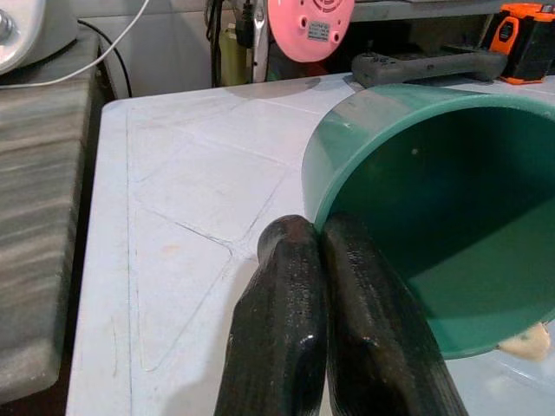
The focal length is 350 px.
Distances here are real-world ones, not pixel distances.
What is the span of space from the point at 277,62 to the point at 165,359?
0.43 meters

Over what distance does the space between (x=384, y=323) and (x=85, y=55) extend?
0.61 m

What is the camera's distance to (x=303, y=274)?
0.07 m

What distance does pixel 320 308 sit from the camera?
0.06m

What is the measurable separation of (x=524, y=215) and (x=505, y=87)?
44.5cm

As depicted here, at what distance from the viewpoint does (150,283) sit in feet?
0.70

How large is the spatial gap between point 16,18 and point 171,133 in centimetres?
24.3

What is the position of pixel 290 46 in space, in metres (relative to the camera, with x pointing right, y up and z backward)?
(0.014, 0.174, -0.397)

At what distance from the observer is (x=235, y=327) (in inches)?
2.49

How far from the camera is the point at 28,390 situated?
0.17 metres

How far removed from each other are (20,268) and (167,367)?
12.1 cm

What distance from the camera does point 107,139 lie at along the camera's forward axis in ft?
1.16

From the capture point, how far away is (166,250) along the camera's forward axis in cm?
23.5

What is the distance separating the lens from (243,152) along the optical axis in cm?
33.7

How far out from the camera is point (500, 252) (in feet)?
0.42

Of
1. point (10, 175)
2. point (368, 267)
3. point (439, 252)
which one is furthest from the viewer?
point (10, 175)

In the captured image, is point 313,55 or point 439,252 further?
point 313,55

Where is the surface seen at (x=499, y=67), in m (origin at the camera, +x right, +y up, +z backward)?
(0.293, 0.177, -0.465)

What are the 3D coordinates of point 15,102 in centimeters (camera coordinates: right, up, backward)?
(-30.4, 11.3, -40.5)

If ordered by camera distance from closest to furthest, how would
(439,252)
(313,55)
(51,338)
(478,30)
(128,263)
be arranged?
(439,252) → (51,338) → (128,263) → (313,55) → (478,30)

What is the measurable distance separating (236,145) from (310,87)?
0.17m

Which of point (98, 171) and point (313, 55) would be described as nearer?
point (98, 171)
